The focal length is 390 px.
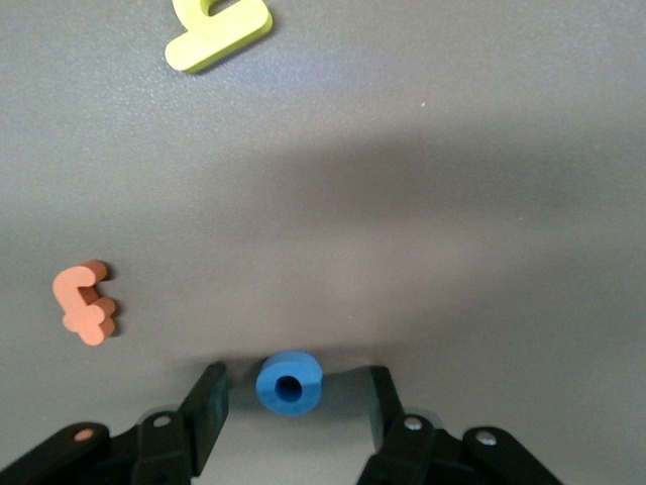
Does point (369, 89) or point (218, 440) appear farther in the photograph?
point (218, 440)

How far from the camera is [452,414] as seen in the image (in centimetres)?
15.4

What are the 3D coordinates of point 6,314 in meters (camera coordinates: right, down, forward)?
(-0.125, 0.028, 0.152)

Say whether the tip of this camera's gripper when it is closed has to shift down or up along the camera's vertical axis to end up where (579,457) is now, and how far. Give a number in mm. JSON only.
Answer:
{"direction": "down", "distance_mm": 26}

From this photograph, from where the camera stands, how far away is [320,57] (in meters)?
0.122

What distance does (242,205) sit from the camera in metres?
0.136

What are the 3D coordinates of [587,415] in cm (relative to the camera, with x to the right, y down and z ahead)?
(10.2, 6.7, 15.1)

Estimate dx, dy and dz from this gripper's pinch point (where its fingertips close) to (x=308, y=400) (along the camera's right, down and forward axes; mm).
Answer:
(4, 0, -16)

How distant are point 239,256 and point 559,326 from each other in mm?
119

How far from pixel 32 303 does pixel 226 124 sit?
104mm

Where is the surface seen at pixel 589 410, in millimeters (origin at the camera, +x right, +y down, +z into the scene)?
(103, 65, 150)

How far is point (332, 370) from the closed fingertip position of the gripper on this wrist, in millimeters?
21

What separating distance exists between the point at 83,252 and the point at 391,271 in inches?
4.46

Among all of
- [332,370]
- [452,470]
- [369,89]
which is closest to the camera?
[452,470]

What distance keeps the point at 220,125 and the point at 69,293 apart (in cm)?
8.2

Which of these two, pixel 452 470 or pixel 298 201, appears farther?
pixel 298 201

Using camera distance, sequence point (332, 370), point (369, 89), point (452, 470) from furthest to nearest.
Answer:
point (332, 370) → point (369, 89) → point (452, 470)

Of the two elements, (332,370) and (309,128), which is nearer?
(309,128)

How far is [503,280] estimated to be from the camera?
0.454ft

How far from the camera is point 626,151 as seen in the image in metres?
0.125

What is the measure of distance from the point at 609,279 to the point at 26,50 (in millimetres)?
210

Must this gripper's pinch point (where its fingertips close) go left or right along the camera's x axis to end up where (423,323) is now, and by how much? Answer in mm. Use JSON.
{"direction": "right", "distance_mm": 47}

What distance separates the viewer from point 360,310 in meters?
0.144

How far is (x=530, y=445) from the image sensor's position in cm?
15.6

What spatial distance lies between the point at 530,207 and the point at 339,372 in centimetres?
9.1

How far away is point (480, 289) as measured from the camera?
140 millimetres

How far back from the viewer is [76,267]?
0.137 metres
